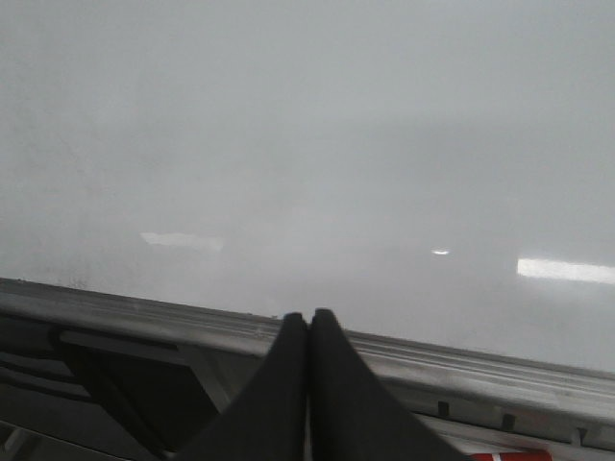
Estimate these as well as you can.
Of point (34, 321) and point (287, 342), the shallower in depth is point (287, 342).
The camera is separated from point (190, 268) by two hundred fifty-two millimetres.
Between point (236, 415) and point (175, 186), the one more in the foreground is point (236, 415).
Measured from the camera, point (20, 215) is two hundred ninety-one millimetres away.
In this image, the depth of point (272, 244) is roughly two hundred thirty-five millimetres.
